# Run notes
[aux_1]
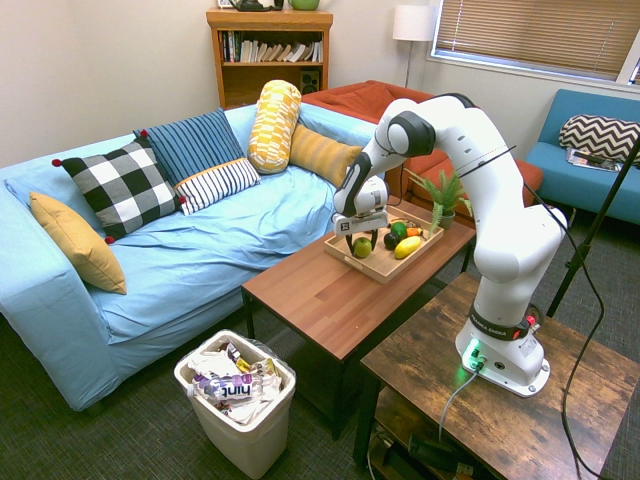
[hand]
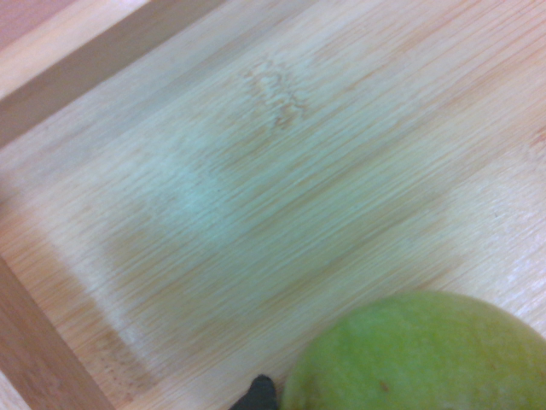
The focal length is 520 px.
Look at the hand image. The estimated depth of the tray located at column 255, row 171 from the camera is 5 in.
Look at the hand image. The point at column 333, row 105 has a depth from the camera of 5 in.
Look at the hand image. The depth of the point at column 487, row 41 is 5 in.
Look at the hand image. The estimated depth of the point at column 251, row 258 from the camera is 5 in.
